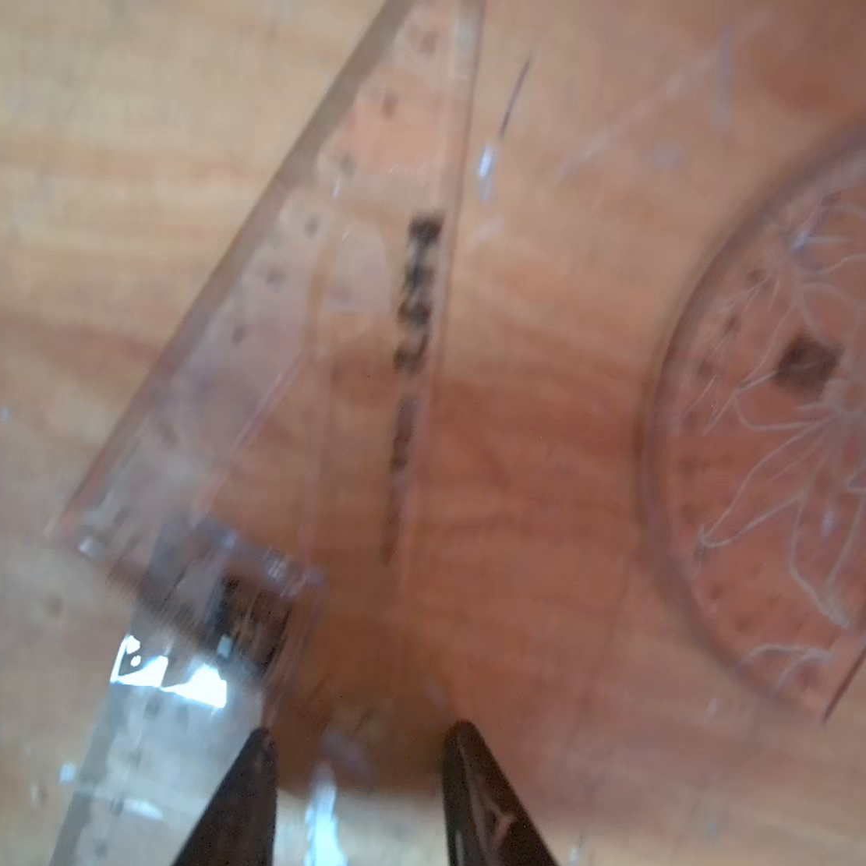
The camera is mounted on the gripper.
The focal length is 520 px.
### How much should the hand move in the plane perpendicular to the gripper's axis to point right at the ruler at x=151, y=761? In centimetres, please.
Left: 4 cm; down: 0 cm.

